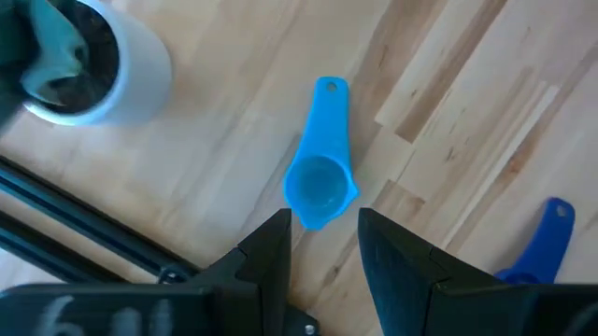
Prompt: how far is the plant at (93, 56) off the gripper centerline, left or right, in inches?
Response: left 6.4in

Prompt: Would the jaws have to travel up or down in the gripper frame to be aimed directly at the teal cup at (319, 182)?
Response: down

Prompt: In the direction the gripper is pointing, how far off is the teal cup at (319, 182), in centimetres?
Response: 15.7cm

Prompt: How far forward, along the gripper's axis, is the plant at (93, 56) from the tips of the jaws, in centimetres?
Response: 13.8cm

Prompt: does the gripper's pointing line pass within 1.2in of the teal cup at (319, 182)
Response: no

